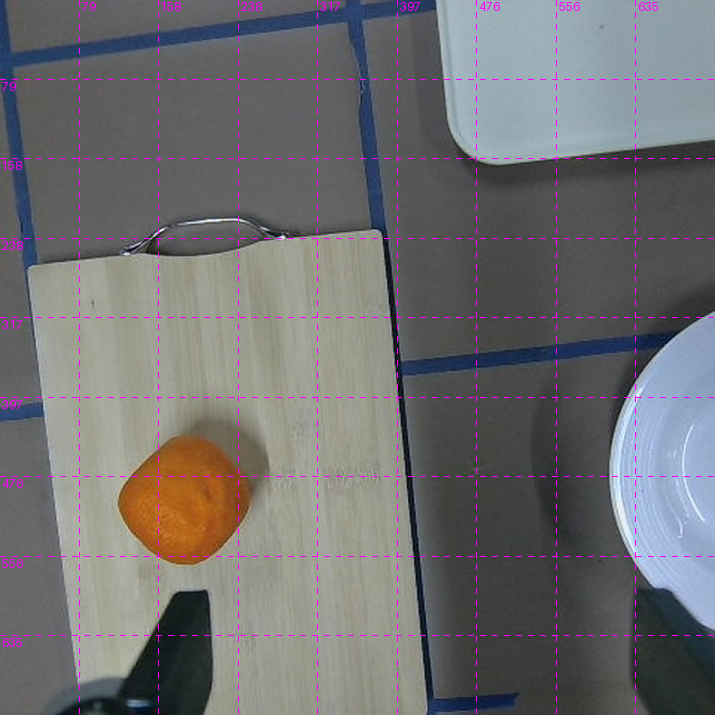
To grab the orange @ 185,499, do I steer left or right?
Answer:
Left, that's it.
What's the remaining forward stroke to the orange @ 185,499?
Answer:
Close to 246 mm.
